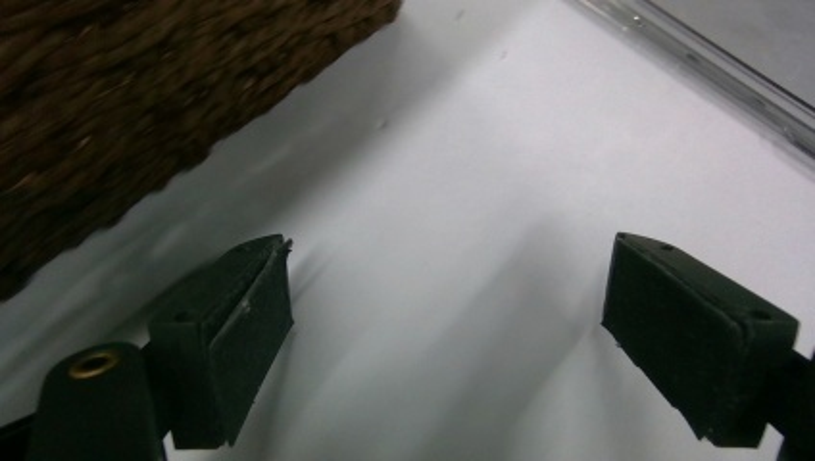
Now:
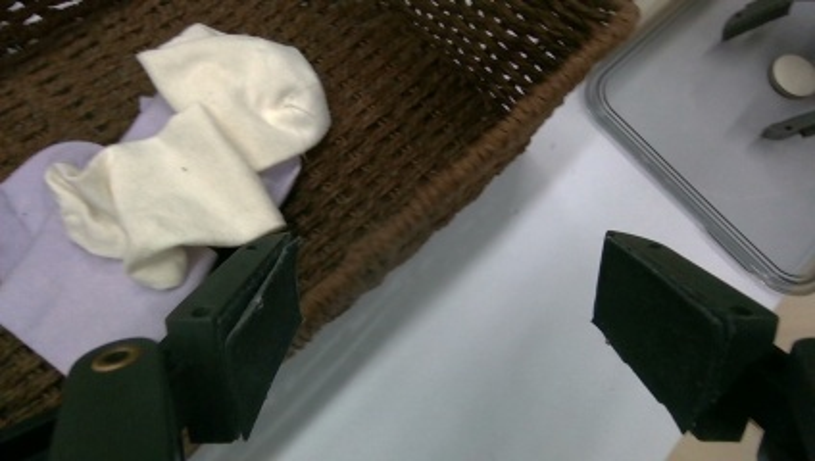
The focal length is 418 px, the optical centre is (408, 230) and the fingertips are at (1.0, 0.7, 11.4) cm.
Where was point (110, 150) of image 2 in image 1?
out of view
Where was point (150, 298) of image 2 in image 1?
out of view
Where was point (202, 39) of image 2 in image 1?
out of view
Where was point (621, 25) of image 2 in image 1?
out of view
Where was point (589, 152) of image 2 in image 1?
[531, 23]
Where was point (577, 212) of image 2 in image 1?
[517, 122]
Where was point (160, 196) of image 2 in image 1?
out of view
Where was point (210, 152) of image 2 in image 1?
out of view
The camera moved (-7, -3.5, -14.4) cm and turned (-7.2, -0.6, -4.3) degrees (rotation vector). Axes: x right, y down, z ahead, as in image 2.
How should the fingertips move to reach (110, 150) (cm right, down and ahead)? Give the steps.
In image 1: out of view, so can't triangulate
Depth ≈ 20.8 cm
Right of the camera ≈ -15.0 cm
Down from the camera ≈ -4.0 cm
Offset = (right, down, depth) − fingertips = (-15.0, -4.0, 20.8) − (1.0, 0.7, 11.4) = (-16.0, -4.7, 9.4) cm
Between the fingers? no
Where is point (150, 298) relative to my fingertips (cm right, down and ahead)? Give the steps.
In image 1: out of view, so can't triangulate
Depth ≈ 21.1 cm
Right of the camera = (x − centre x) × depth / focal length = (150 − 408) × 21.1 / 418 = -13.0 cm
Down from the camera = (y − centre y) × depth / focal length = (298 − 230) × 21.1 / 418 = 3.4 cm
Offset = (right, down, depth) − fingertips = (-13.0, 3.4, 21.1) − (1.0, 0.7, 11.4) = (-14.0, 2.7, 9.7) cm
Between the fingers? no
